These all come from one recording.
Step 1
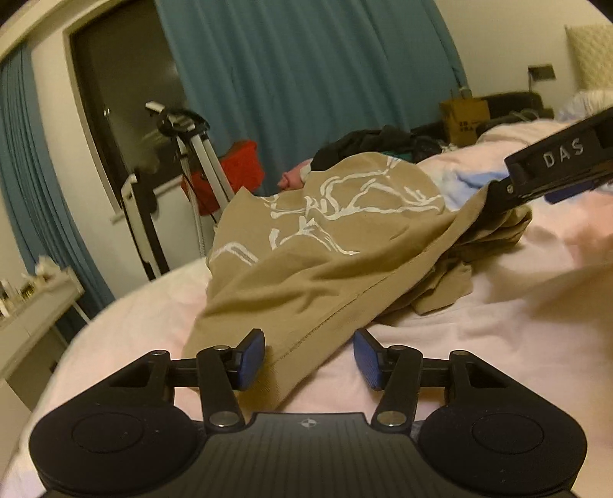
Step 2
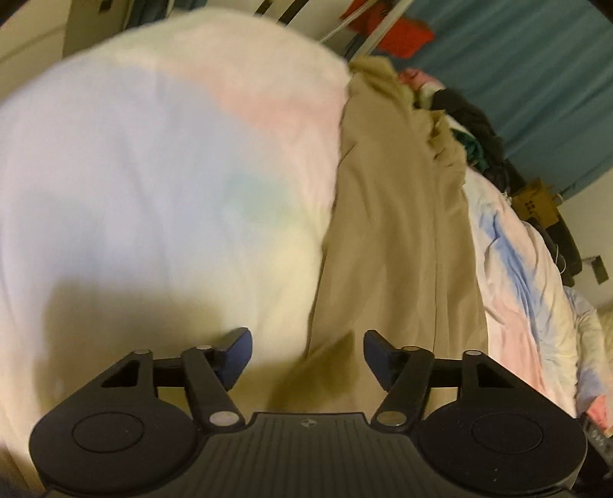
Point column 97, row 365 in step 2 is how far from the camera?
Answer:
Estimated at 11 cm.
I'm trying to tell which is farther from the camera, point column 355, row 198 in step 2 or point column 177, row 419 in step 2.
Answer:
Probably point column 355, row 198 in step 2.
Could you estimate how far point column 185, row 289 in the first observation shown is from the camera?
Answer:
40 cm, roughly.
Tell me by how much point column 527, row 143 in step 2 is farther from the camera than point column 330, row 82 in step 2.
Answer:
Something like 92 cm.
